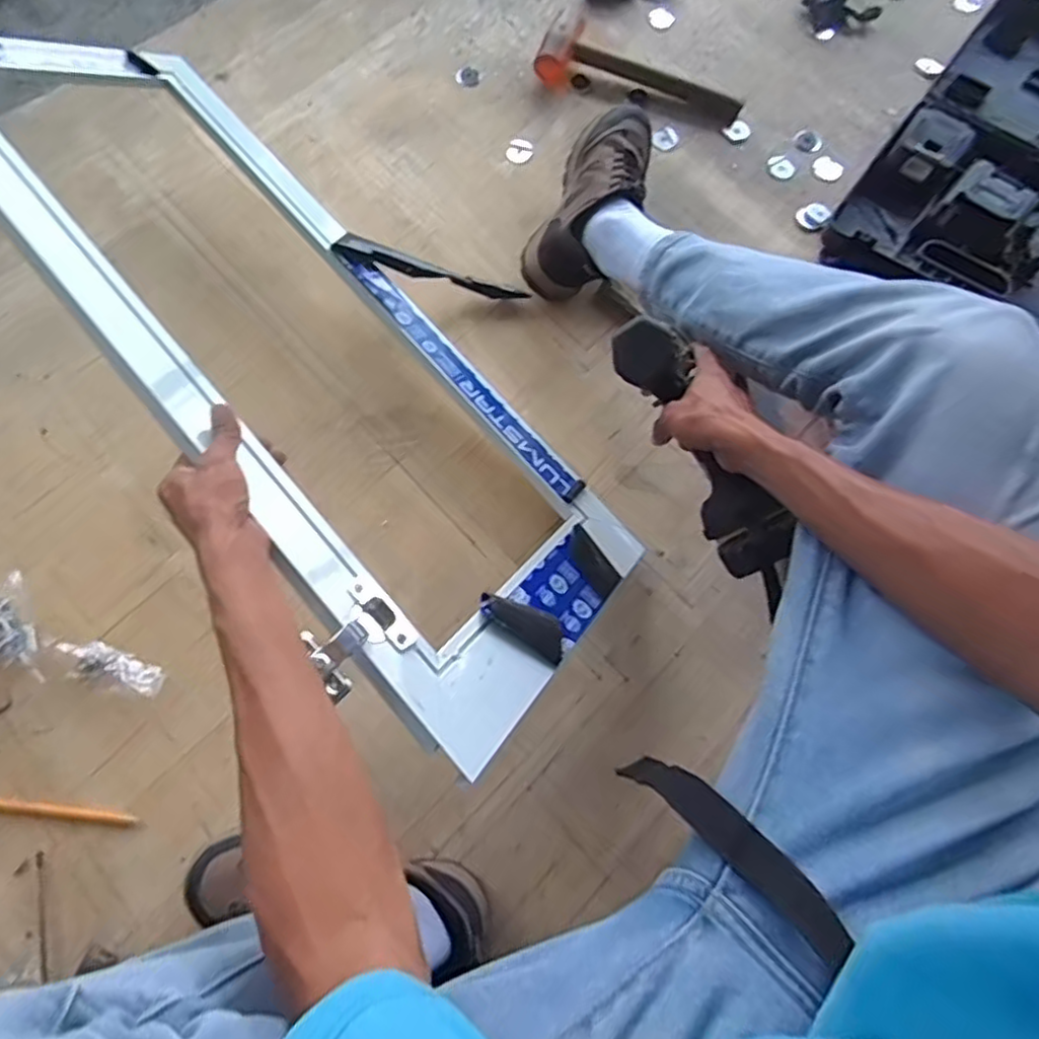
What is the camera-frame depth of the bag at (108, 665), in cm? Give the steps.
Edges: (50, 646), (165, 679)
True size across the view ≈ 11.7 cm
Apparent size = √((165 - 50)² + (679 - 646)²) = 120 px
Focal length ≈ 670 px
Distance from the camera = focal length × true size / apparent size = 670 × 11.7 / 120 = 65.3 cm
